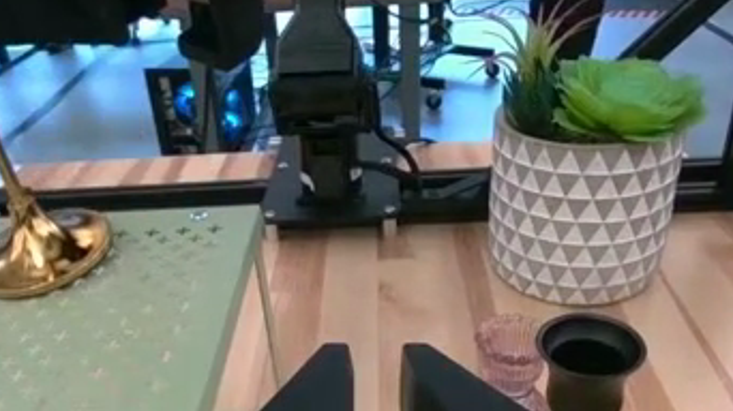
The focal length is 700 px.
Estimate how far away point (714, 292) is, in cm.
51.8
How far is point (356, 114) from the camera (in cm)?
59.5
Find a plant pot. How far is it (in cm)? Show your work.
Location: (579, 212)
Endpoints: (491, 201), (667, 226)
Apparent size = √((667 - 491)² + (226 - 201)²) = 178 px
True size ≈ 12.4 cm
Distance = focal length × true size / apparent size = 700 × 12.4 / 178 = 48.8 cm
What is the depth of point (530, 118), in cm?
48.3
